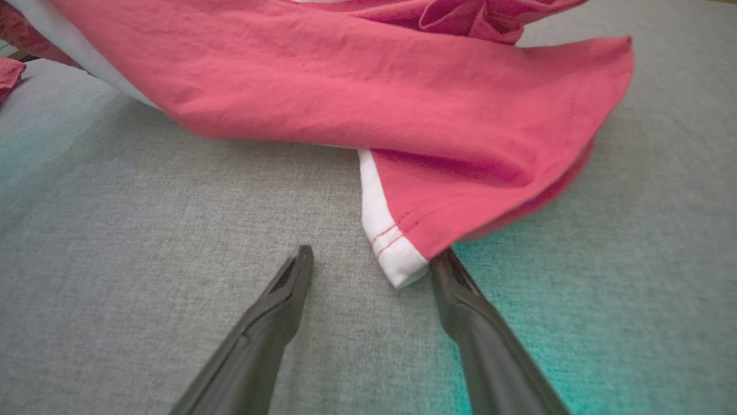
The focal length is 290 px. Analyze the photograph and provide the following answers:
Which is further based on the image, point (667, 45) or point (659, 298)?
point (667, 45)

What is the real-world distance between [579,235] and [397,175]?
0.082m

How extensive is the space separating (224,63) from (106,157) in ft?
0.342

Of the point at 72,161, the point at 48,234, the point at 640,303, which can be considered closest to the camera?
the point at 640,303

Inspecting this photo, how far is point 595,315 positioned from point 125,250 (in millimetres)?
202

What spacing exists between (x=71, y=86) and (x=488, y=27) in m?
0.308

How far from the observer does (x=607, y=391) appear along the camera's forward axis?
0.295 feet

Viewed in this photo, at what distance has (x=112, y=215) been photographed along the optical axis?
148 millimetres

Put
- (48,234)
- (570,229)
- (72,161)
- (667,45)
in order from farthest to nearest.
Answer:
(667,45)
(72,161)
(48,234)
(570,229)

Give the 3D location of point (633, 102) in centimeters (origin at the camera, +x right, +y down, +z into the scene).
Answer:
(15.5, -6.2, 17.2)

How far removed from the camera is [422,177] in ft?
0.410

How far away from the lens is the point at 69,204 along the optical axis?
0.156 m

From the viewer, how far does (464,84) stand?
0.459ft

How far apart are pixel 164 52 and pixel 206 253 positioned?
3.83 inches

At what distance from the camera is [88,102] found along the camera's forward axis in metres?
0.212

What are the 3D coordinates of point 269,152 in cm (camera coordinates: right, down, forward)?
(-5.4, -3.0, 16.4)

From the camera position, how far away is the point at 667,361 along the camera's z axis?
0.093m

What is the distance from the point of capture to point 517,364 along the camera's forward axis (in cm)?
6.2

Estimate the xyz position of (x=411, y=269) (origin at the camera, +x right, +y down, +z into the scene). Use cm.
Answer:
(1.5, 2.1, 9.9)

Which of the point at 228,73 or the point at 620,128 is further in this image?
the point at 620,128

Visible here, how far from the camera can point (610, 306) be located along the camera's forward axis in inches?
4.16

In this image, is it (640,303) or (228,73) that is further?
(228,73)

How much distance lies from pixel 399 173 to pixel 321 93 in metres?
0.049
